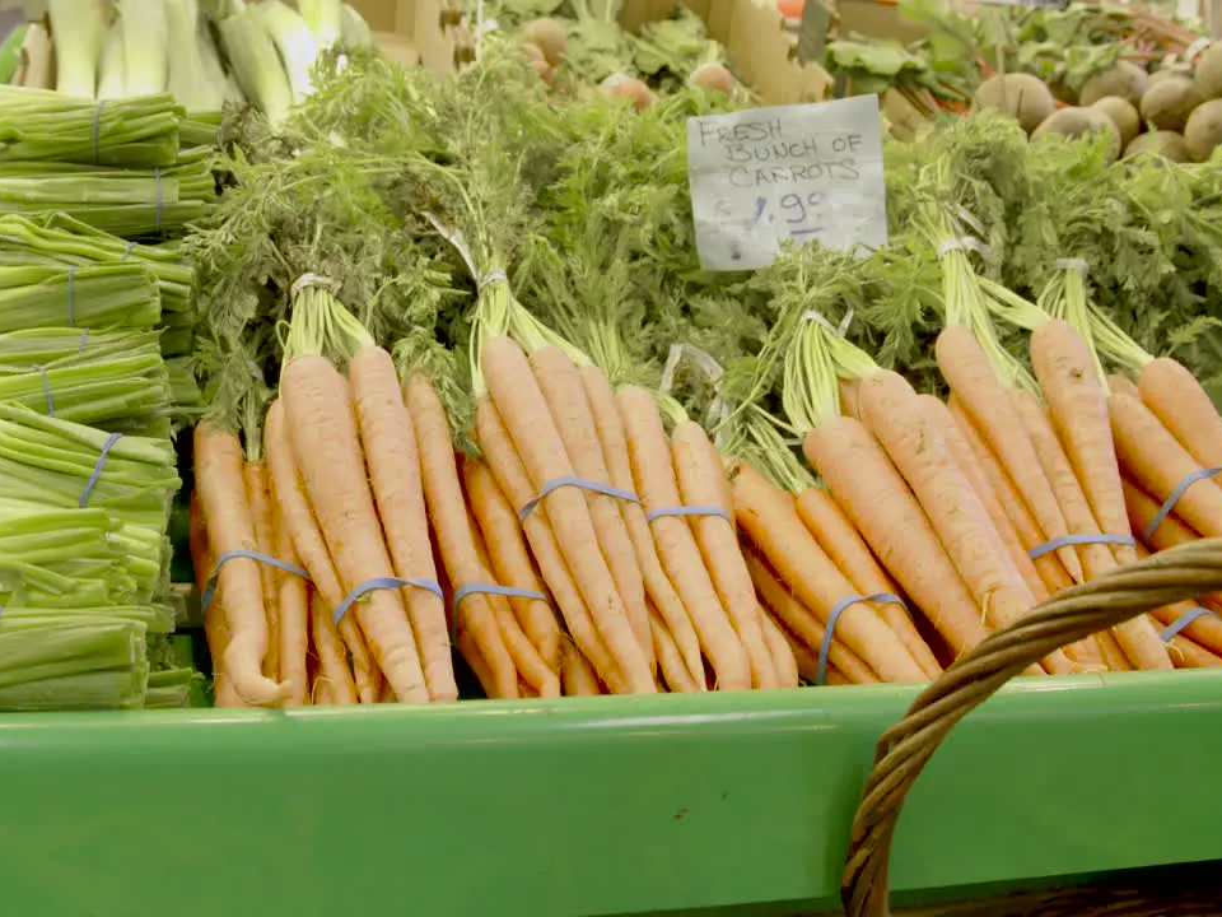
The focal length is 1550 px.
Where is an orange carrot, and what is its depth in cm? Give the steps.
Location: (405, 510)
Endpoints: (365, 349), (449, 698)
Size in pixels = sqrt((449 - 365)**2 + (698 - 349)**2) = 359 px
Actual size ~ 17.2 cm
Depth = focal length * actual size / size in pixels = 1550 * 17.2 / 359 = 74.3 cm
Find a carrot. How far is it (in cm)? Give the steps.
Location: (563, 501)
Endpoints: (490, 338), (644, 690)
Size in pixels = sqrt((644 - 490)**2 + (690 - 338)**2) = 384 px
Actual size ~ 18.8 cm
Depth = focal length * actual size / size in pixels = 1550 * 18.8 / 384 = 75.9 cm
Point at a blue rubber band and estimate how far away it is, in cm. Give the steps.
Location: (578, 485)
Endpoints: (519, 508), (638, 494)
Size in pixels = sqrt((638 - 519)**2 + (508 - 494)**2) = 120 px
Actual size ~ 5.8 cm
Depth = focal length * actual size / size in pixels = 1550 * 5.8 / 120 = 74.9 cm
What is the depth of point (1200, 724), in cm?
63.7
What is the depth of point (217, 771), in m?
0.562
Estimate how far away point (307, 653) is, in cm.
74.0
